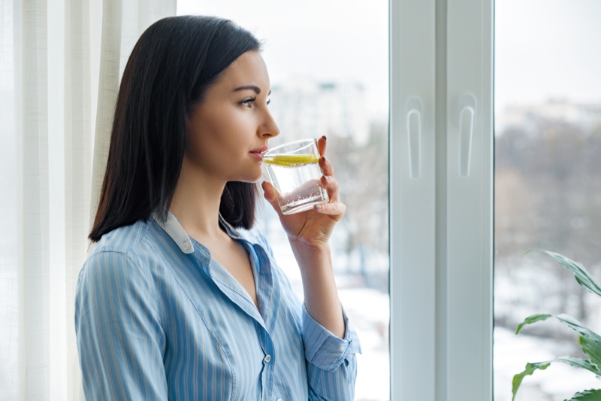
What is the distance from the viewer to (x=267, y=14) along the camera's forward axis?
58.2 inches

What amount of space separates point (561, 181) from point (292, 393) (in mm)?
811

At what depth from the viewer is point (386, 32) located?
144cm

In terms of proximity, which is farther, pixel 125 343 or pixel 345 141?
pixel 345 141

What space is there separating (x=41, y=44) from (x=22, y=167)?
281mm

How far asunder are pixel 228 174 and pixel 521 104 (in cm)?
77

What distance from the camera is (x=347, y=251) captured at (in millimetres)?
1504

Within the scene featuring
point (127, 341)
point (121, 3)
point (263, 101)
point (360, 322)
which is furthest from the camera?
point (360, 322)

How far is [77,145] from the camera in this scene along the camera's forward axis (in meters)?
1.32

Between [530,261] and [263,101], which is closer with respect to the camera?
[263,101]

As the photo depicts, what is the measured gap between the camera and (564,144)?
4.40 feet

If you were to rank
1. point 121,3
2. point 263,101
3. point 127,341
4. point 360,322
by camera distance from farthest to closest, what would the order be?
point 360,322
point 121,3
point 263,101
point 127,341

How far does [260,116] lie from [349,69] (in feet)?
1.75

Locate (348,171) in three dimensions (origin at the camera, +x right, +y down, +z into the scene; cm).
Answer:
(12, -8, 148)

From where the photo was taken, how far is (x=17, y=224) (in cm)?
130

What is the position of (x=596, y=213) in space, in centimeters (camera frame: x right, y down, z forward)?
(69, 3, 133)

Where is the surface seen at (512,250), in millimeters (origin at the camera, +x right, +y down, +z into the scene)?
(512, 122, 1378)

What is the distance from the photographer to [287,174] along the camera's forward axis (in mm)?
1033

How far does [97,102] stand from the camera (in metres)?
1.34

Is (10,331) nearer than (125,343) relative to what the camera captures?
No

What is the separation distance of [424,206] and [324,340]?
46 centimetres

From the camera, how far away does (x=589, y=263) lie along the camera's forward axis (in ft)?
4.40

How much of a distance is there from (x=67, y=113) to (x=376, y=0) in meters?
0.80
